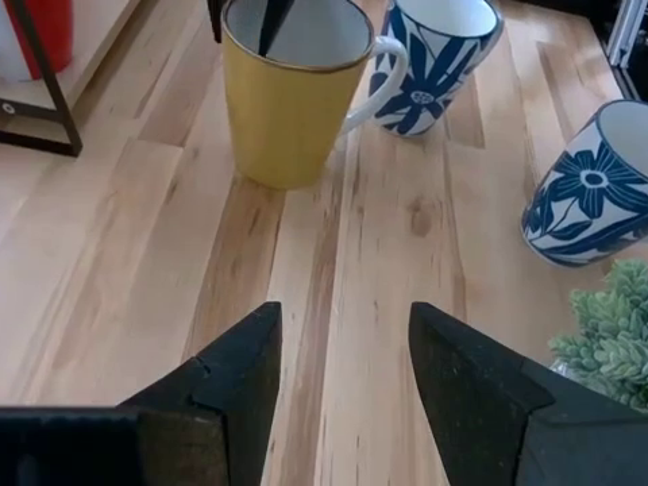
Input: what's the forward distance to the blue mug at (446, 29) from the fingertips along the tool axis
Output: 27.8 centimetres
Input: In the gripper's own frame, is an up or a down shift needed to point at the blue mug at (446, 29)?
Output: up
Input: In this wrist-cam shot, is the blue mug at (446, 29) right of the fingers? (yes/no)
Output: yes
